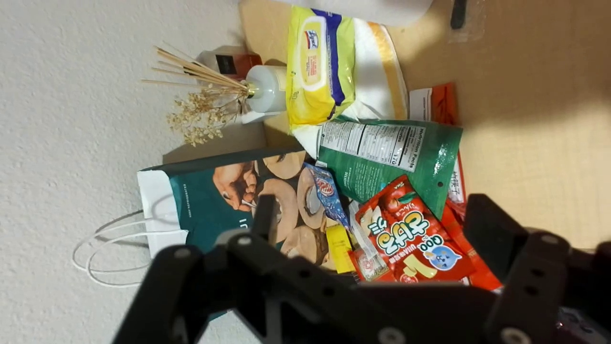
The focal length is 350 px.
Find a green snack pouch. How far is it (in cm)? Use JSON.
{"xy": [372, 151], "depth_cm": 47.5}
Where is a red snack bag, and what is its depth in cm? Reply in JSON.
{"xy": [408, 235], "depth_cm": 45.0}
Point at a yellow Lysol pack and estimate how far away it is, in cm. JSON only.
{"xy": [321, 31], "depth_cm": 50.4}
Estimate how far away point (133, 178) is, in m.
0.531
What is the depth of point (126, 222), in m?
0.519
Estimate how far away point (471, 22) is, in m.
0.402
